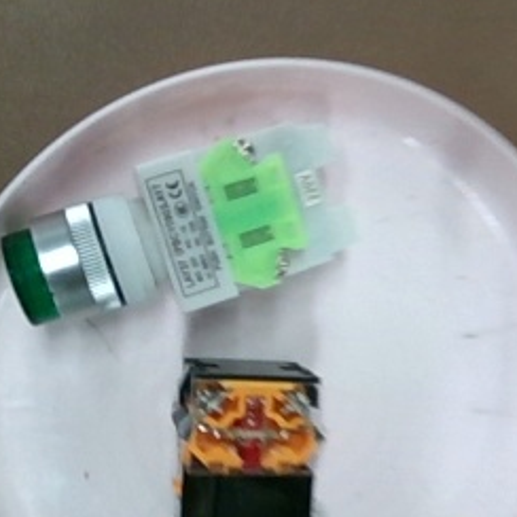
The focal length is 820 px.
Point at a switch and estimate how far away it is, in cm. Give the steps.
Pixel: (246, 486)
Edge pixels: (180, 495), (311, 500)
Size in pixels = sqrt((311 - 180)^2 + (500 - 495)^2) = 131 px
Real size: about 3.2 cm
Depth = focal length * real size / size in pixels = 820 * 3.2 / 131 = 20.0 cm
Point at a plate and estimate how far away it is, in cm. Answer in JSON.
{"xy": [484, 409], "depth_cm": 24.8}
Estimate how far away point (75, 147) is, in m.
0.195
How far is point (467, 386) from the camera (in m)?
0.246
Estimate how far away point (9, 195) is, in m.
0.191
